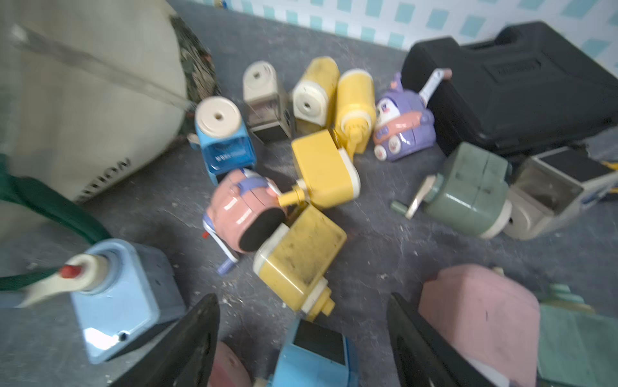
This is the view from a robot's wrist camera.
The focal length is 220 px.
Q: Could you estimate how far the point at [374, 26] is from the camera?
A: approx. 0.46 metres
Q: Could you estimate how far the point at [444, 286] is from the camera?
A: approx. 0.19 metres
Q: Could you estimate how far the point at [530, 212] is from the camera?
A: approx. 0.23 metres
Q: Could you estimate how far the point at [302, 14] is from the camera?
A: approx. 0.50 metres
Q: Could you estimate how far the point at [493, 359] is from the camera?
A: approx. 0.15 metres
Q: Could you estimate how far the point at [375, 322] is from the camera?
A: approx. 0.22 metres
